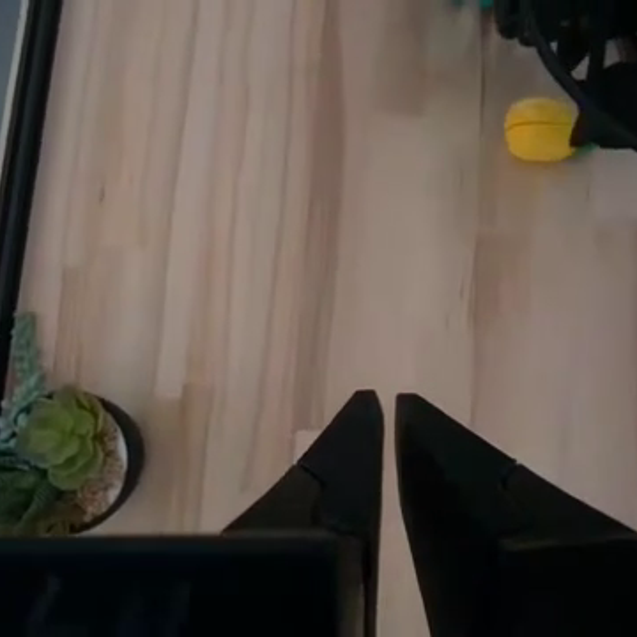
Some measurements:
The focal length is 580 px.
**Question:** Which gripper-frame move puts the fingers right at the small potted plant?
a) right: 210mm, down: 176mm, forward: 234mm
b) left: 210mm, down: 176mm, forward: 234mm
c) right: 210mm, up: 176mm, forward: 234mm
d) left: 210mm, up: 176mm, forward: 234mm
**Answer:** b

